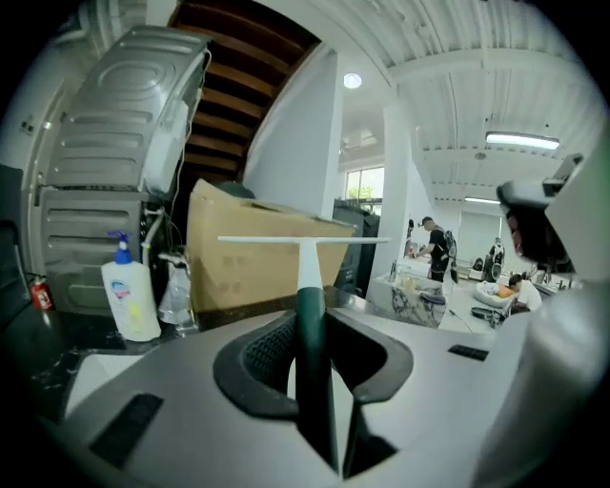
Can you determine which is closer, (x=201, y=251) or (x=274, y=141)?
(x=201, y=251)

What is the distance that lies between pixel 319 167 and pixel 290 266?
0.661 m

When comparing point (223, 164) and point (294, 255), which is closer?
point (294, 255)

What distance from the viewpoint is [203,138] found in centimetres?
127.5

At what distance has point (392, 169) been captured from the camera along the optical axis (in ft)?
4.049

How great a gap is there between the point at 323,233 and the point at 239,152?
72.85 inches

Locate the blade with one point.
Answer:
(299, 240)

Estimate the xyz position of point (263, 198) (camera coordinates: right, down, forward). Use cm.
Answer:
(-42.9, -43.4, 137.3)

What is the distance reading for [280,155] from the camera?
1175 millimetres

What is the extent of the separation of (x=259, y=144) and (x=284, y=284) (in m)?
1.945

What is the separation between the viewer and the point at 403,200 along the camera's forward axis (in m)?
1.165

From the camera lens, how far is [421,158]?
2295 mm

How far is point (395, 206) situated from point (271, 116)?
6.006 ft

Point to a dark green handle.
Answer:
(308, 314)

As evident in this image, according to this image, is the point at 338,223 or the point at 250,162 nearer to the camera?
the point at 338,223

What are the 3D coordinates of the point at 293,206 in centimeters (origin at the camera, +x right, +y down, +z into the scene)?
(-9.3, -25.0, 98.2)

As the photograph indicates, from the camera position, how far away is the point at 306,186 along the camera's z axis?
0.889 m

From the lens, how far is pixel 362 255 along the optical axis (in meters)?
1.410

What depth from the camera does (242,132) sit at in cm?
137.3
